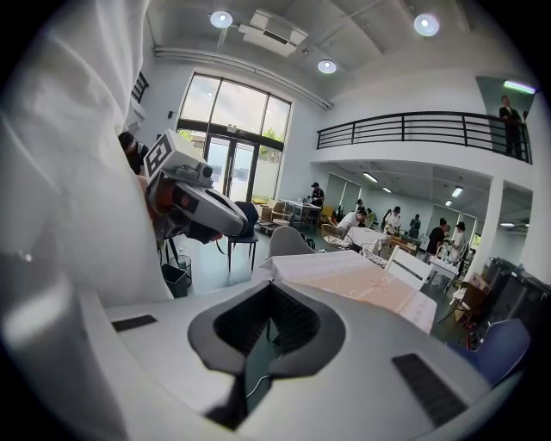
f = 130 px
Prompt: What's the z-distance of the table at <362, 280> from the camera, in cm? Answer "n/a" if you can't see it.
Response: Roughly 56 centimeters from the viewpoint.

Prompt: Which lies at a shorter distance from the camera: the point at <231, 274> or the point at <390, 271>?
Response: The closer one is the point at <390, 271>.

